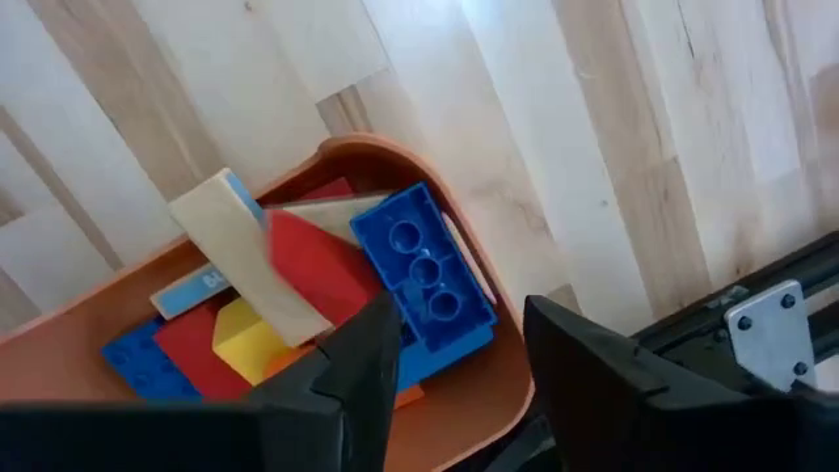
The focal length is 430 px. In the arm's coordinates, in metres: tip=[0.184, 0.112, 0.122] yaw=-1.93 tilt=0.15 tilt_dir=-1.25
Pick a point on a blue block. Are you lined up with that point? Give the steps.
Blue block: at (400, 230)
Going straight down, the gripper lands at: (436, 247)
Error right in the image ≈ -0.014 m
Error up in the image ≈ 0.008 m
Image right, in the arm's axes = (cos(yaw), sin(yaw)) = (cos(-1.93), sin(-1.93)) = (-0.352, -0.936)
Image up, in the arm's axes = (-sin(yaw), cos(yaw)) = (0.936, -0.352)
Move = error right * image right + error up * image up = -0.014 * (-0.352, -0.936) + 0.008 * (0.936, -0.352) = (0.012, 0.010) m
Target = tip + move = (0.184, 0.112) + (0.012, 0.010) = (0.196, 0.122) m
Distance to move = sqrt(0.012^2 + 0.010^2) = 0.016 m
Lined up (within 0.02 m)? 0.016 < 0.02, so yes
